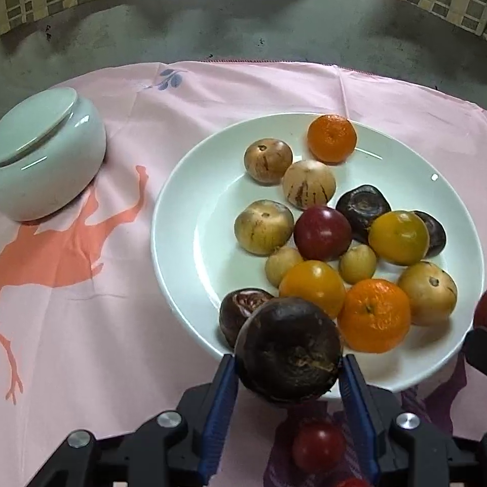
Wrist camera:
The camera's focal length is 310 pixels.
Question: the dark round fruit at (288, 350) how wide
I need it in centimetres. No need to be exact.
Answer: 4 centimetres.

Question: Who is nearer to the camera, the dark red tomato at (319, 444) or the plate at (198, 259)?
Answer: The dark red tomato.

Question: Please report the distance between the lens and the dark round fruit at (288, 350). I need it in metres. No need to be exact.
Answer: 0.11 metres.

